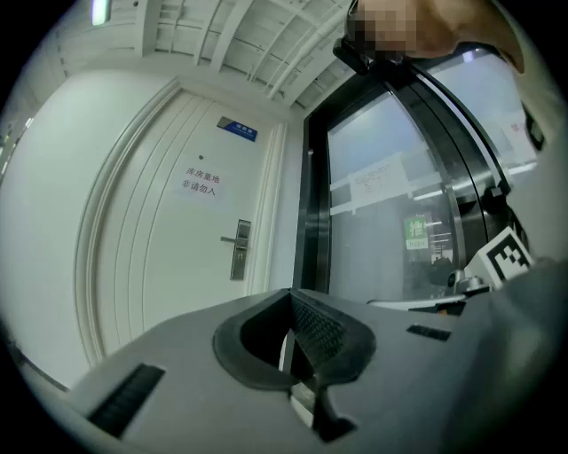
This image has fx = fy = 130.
Tell me the distance from the viewpoint to the lock plate seen at (239, 250).
about 71.2cm

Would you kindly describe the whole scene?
A wide-angle view from a gripper looks up at a closed white door with a lever handle, next to a dark-framed glass door. Signs and papers are attached to both doors, and white beams cross the ceiling above. The grey gripper fills the bottom of the view, and part of a person's hand shows at the top right.

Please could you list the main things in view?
There is a white door with a handle, a blue sign, a paper notice, a glass door with a green sign, a black-and-white marker, a hand, a ceiling with beams, and a grey gripper.

What's the distance to the blue plate seen at (237, 129) from the camera position?
about 83.5cm

At what distance from the camera does pixel (339, 145) appear?
about 95.3cm

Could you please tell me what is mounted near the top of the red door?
The door is white; a blue sign.

